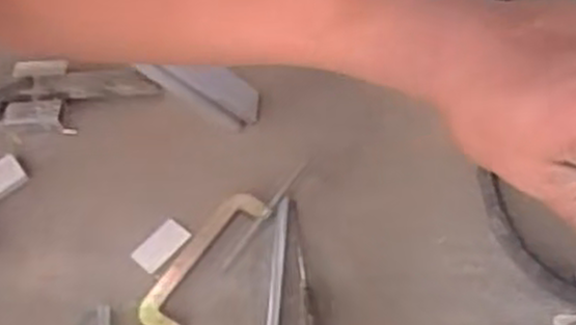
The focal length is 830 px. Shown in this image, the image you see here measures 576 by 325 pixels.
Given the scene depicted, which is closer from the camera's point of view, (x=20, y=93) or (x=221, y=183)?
(x=221, y=183)

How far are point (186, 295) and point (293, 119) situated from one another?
0.467 meters

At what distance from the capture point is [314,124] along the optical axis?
1862 millimetres

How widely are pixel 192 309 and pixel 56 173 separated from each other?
1.798 feet

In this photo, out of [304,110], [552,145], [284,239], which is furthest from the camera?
[304,110]

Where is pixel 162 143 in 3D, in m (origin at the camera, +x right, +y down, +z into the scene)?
(-0.282, -0.043, 1.909)

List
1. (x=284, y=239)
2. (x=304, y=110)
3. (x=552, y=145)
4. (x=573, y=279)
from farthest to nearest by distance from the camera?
1. (x=304, y=110)
2. (x=284, y=239)
3. (x=573, y=279)
4. (x=552, y=145)

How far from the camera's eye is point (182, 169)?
1853 mm

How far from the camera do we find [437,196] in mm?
1697

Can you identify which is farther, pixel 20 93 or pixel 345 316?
pixel 20 93

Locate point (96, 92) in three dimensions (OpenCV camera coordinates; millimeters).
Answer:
(-450, -164, 1995)

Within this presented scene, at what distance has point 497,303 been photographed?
153.5 centimetres

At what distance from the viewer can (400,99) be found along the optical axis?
181.0cm

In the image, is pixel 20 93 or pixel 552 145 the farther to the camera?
pixel 20 93

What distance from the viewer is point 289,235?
1697mm

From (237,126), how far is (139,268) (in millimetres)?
394

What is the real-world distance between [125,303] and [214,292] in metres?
0.182

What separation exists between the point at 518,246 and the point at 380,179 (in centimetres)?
32.4

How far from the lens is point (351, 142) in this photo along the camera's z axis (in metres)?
1.803

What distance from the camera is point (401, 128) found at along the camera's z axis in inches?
70.24

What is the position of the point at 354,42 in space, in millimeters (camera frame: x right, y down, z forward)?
(29, -53, 366)

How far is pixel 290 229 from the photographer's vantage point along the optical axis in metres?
1.703

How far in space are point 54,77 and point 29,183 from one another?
0.830 feet
